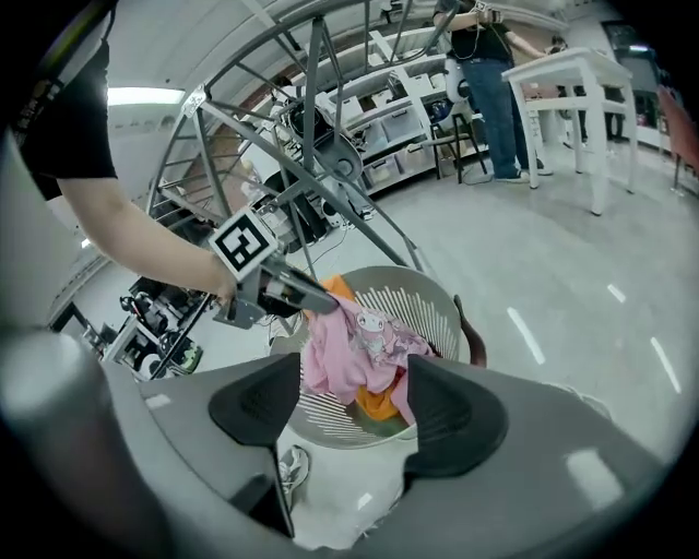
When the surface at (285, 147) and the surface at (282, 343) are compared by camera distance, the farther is the surface at (285, 147).
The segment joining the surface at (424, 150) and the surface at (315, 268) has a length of 1.76 metres.
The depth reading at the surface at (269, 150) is 0.27 metres.
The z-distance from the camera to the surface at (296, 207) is 1.72 metres.
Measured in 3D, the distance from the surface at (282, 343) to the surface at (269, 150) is 0.42 metres.
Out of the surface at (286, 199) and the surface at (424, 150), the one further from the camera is the surface at (424, 150).
